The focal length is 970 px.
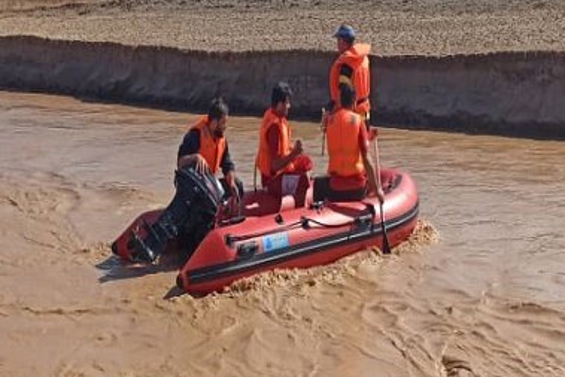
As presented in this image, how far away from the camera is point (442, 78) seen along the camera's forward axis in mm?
14044

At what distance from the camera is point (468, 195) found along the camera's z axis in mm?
9892

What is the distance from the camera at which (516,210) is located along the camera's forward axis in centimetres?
924

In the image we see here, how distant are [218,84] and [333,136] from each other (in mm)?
8979

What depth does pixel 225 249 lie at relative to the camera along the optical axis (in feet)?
21.5

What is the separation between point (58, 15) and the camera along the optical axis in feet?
85.8

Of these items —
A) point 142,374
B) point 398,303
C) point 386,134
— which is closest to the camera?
point 142,374

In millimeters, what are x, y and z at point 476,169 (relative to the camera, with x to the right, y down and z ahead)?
(2179, -220, 11128)

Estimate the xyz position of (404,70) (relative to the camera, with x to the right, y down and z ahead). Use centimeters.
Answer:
(178, -172, 1435)

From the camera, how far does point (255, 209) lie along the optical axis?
7.60m

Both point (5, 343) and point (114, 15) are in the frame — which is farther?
point (114, 15)

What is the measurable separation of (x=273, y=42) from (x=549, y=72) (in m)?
5.16

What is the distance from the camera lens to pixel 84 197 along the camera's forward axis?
9.69 m

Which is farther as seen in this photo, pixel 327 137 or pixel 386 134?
pixel 386 134

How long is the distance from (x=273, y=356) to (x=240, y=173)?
5.43 metres

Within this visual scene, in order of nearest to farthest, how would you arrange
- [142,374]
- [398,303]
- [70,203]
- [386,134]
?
[142,374] → [398,303] → [70,203] → [386,134]

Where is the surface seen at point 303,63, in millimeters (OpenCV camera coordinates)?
(326, -1962, 15259)

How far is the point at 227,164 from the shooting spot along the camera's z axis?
23.8 ft

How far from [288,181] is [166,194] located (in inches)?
103

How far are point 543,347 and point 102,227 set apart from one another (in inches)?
164

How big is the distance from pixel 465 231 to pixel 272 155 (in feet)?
6.62

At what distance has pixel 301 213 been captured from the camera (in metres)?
7.15

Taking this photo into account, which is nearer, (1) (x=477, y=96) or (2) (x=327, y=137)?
(2) (x=327, y=137)
